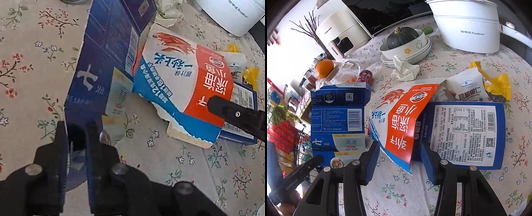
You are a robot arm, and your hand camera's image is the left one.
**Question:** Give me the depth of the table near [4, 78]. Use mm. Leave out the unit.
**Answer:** 180

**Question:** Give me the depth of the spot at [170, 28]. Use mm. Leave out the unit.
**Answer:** 352

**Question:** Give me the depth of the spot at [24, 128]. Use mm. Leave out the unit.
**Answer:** 173

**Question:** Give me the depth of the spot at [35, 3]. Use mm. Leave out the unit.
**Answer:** 237

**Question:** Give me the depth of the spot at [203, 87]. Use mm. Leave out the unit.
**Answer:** 237

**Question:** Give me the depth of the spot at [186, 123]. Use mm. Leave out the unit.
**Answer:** 239

